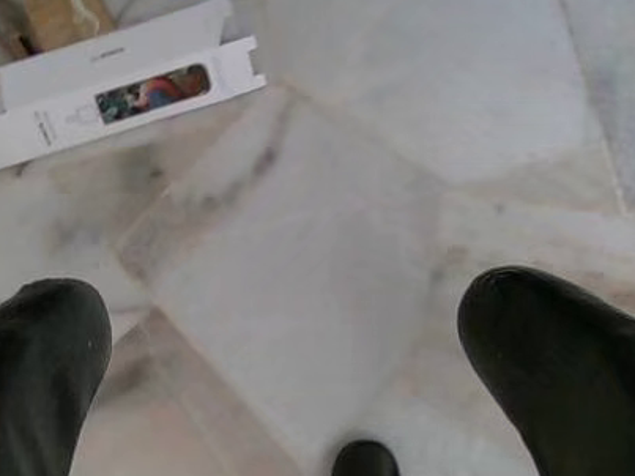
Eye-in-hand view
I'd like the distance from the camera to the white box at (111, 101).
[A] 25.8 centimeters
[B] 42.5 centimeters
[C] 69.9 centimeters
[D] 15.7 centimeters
C
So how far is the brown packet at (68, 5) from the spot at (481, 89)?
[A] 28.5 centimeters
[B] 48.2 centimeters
B
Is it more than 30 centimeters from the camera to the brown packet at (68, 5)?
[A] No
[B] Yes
B
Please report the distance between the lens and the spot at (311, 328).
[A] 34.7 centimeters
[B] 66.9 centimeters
B
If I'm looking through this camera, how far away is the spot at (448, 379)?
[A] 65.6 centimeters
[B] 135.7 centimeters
A
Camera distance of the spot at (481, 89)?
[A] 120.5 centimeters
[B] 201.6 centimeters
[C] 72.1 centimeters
C
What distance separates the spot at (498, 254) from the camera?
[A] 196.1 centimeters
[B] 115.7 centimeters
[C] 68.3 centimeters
C
